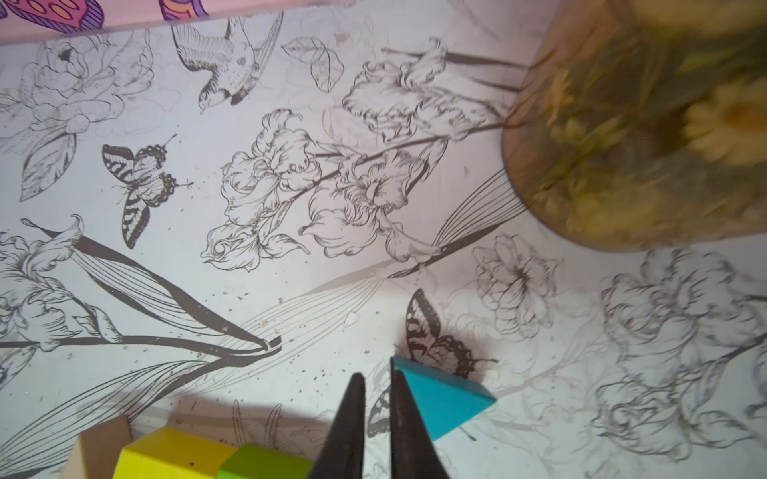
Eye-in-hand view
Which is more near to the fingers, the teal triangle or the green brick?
teal triangle

